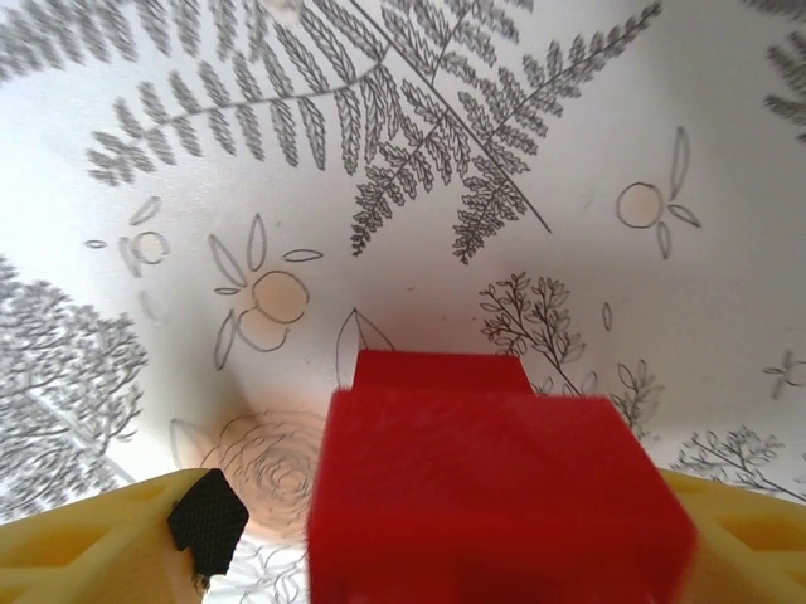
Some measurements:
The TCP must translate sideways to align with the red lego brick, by 0.3 in to the right.
